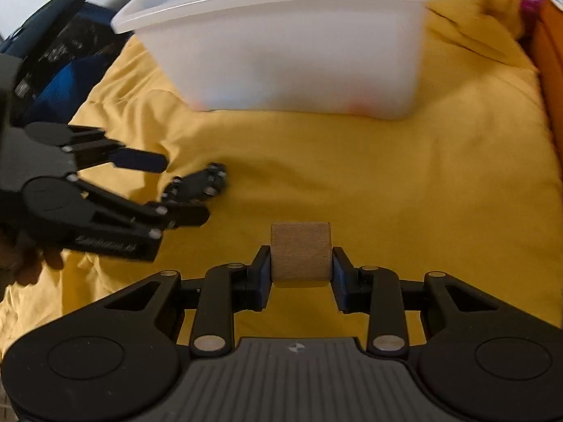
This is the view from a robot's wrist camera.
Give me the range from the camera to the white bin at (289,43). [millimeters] around 208 millimeters
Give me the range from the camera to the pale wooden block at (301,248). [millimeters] around 122 millimeters
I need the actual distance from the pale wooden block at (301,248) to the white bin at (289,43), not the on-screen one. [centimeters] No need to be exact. around 16 centimeters
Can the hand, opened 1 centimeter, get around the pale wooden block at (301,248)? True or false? false
